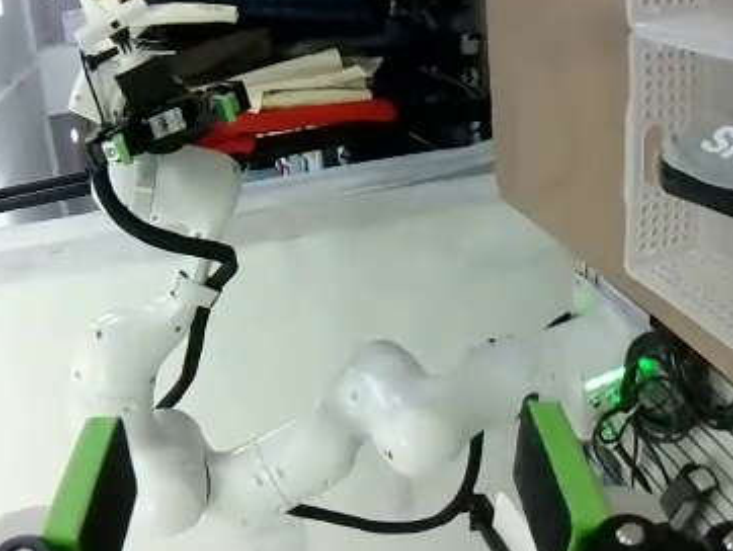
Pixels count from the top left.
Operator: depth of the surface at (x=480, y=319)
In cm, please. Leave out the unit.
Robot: 214.2
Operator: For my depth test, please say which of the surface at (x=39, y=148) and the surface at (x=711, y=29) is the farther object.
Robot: surface at (x=39, y=148)
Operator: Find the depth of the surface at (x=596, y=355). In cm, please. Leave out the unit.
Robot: 99.7
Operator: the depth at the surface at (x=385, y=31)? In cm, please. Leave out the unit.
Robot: 192.5
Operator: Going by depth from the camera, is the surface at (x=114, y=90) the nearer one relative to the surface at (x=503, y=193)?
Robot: Yes.
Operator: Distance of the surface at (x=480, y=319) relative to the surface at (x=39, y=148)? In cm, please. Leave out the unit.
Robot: 464.7
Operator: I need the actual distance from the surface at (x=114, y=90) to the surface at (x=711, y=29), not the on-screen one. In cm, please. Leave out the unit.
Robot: 53.8
